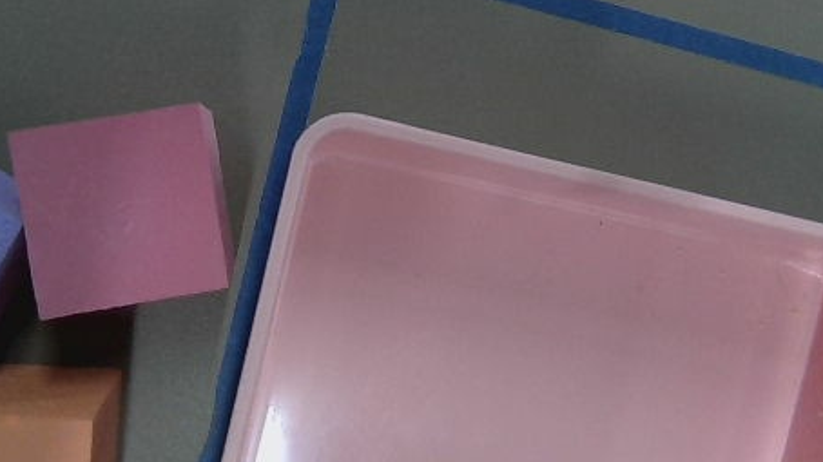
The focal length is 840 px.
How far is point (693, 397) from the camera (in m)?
0.34
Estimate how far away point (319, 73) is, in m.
0.32
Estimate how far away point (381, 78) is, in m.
0.32
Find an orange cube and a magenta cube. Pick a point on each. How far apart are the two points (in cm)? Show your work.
Orange cube: pixel (6, 446), depth ~ 25.8 cm
Magenta cube: pixel (124, 200), depth ~ 25.2 cm
Difference across the image ~ 8.5 cm
Depth difference = 25.8 - 25.2 = 0.6 cm
Straight-line distance = sqrt(difference across the image**2 + depth difference**2) = sqrt(8.5**2 + 0.6**2) = 8.5 cm
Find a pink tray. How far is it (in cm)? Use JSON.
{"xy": [553, 399], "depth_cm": 33.5}
